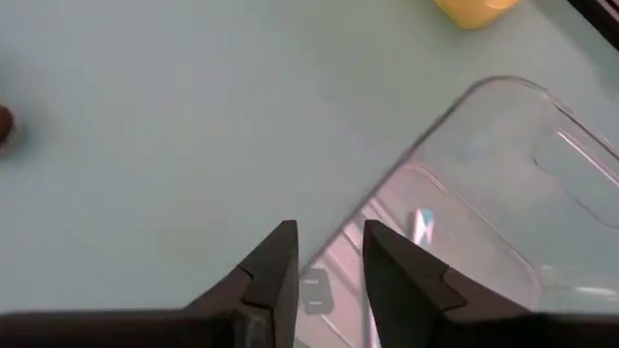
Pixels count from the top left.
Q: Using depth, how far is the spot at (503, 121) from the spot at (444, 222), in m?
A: roughly 0.101 metres
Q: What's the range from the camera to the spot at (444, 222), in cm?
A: roughly 26.6 centimetres
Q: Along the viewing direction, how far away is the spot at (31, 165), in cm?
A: roughly 22.8 centimetres
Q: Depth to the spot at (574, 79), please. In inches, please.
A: roughly 12.5 inches
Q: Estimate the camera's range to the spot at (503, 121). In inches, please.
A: roughly 11.7 inches
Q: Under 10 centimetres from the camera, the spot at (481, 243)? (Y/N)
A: N
